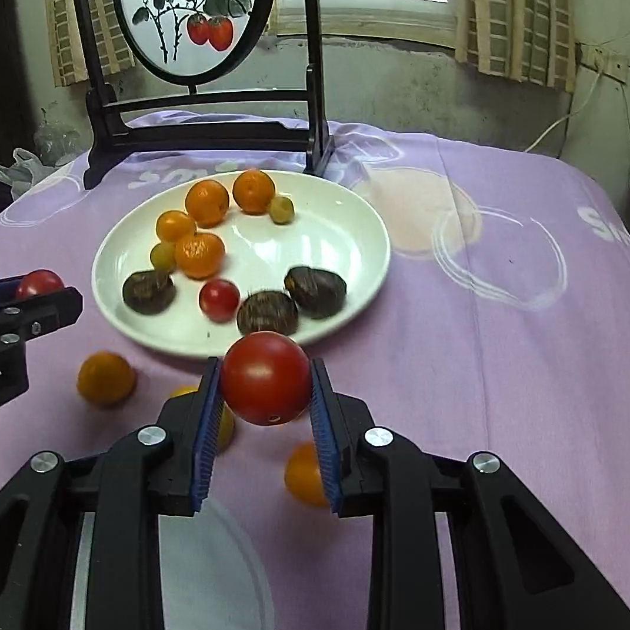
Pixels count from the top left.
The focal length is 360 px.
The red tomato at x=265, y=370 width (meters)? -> Roughly 0.027 m.
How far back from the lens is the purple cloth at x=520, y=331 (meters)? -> 0.228 m from the camera.
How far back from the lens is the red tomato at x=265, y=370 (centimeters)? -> Somewhere near 10.3 cm.
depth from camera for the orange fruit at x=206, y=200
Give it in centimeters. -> Roughly 34.8 cm.
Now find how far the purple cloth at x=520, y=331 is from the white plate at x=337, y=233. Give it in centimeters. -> They're about 18.9 cm apart.
